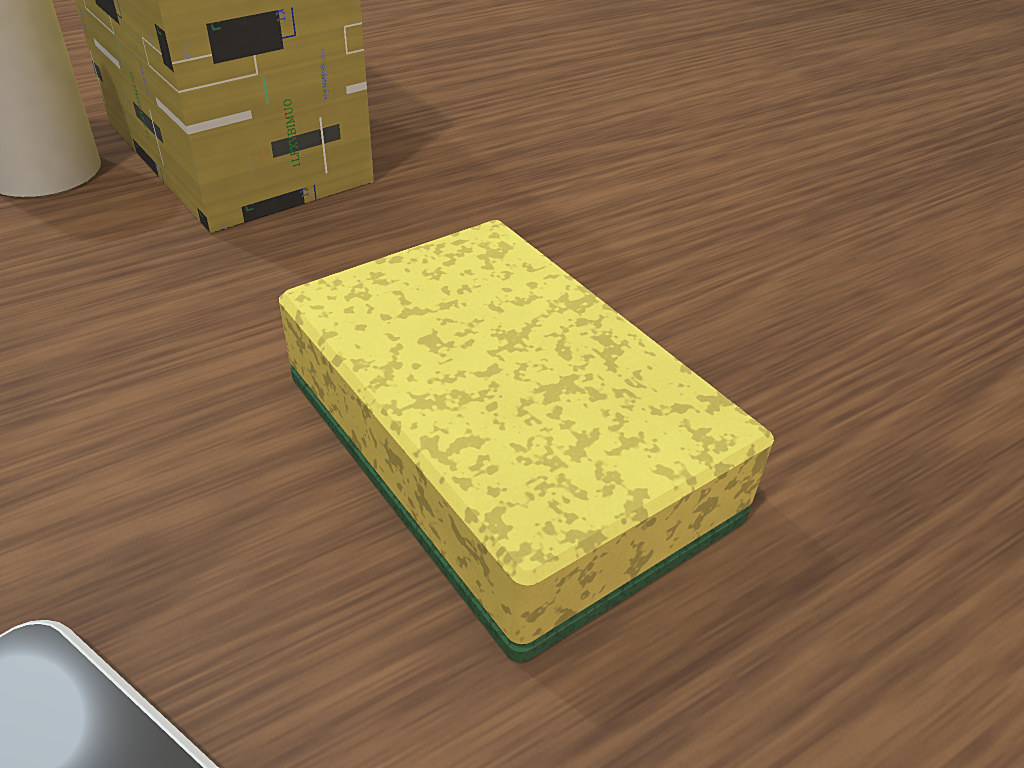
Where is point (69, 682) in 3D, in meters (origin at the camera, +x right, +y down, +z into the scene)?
(-0.087, 0.059, 0.170)

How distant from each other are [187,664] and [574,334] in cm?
11.8

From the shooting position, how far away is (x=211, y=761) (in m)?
0.161

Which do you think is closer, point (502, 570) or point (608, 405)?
point (502, 570)

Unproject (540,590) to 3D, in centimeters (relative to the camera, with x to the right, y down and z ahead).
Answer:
(0.6, 4.1, 16.9)

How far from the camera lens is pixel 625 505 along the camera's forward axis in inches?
7.07

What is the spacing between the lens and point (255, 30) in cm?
27.5

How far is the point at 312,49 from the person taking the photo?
29.1cm

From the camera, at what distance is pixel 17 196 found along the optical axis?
317 mm

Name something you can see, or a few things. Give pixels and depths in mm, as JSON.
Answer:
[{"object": "sponge", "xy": [521, 428], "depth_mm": 195}]

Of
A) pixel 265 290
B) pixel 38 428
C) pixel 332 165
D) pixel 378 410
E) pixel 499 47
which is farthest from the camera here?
pixel 499 47

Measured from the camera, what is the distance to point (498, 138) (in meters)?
0.370

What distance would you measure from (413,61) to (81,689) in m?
0.343

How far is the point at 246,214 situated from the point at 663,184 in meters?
0.162

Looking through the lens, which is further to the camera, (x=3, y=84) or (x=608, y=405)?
(x=3, y=84)

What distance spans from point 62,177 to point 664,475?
0.258m

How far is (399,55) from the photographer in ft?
1.425

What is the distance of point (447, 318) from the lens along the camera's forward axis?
22.5 cm
